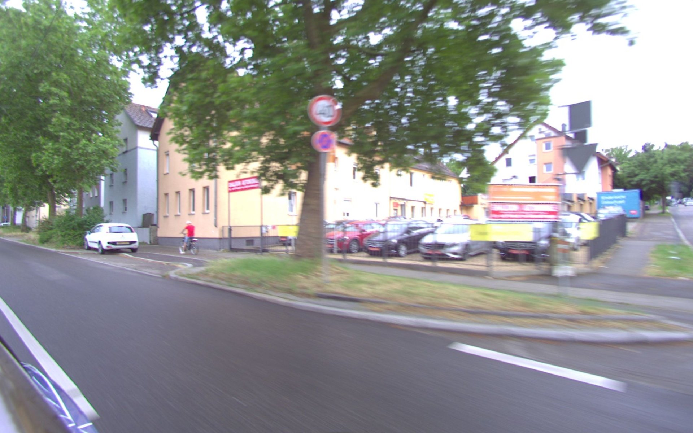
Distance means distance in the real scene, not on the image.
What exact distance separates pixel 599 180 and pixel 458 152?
43703mm

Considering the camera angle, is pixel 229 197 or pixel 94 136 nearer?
pixel 229 197

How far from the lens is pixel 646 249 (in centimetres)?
1619

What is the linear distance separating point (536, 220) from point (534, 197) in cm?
75

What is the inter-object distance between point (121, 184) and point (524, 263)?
109 ft

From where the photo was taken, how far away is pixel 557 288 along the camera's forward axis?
9040 millimetres

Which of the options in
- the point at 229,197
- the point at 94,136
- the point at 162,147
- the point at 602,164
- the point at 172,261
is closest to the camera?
the point at 172,261

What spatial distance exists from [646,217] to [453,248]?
4297 centimetres

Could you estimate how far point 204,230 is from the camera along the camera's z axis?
22094 mm

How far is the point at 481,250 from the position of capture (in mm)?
14566

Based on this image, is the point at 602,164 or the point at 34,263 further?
the point at 602,164

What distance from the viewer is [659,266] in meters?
11.3

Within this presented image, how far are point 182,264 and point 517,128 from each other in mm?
12244

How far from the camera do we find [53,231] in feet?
76.7

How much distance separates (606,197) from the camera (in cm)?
3802

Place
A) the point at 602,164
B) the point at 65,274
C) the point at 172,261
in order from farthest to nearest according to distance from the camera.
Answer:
the point at 602,164, the point at 172,261, the point at 65,274

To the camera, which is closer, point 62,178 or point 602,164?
point 62,178

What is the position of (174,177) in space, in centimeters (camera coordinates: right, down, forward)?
(-1153, -254, 2496)

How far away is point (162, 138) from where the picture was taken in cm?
2657

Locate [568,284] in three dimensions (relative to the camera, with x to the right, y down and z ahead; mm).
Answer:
(6060, 1790, 9593)

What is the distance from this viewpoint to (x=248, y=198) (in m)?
22.6

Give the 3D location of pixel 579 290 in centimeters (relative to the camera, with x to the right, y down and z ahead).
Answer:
(580, 177, 877)

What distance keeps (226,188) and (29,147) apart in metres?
15.7
